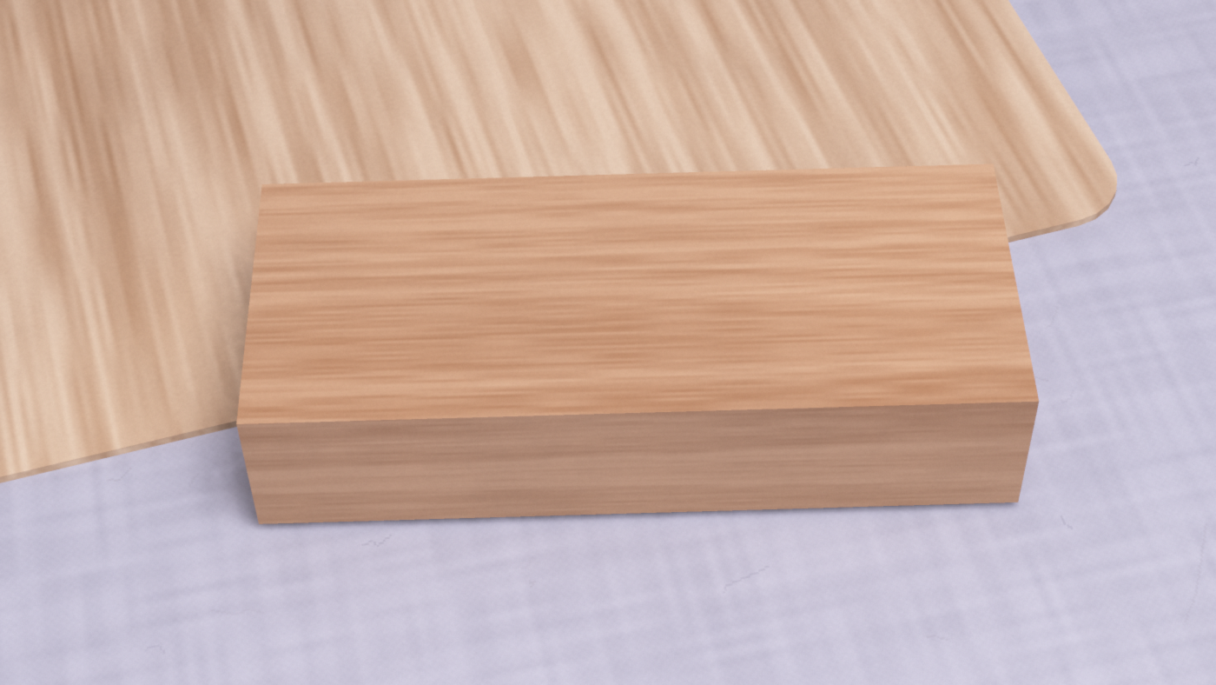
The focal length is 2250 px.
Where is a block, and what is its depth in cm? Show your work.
Pixel: (634, 345)
Edge pixels: (244, 354), (1025, 332)
Size in pixels = sqrt((1025 - 244)**2 + (354 - 332)**2) = 781 px
Physical size ~ 11.6 cm
Distance = focal length * physical size / size in pixels = 2250 * 11.6 / 781 = 33.4 cm
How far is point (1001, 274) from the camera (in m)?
0.341
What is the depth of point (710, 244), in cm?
34.6
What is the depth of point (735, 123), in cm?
39.8
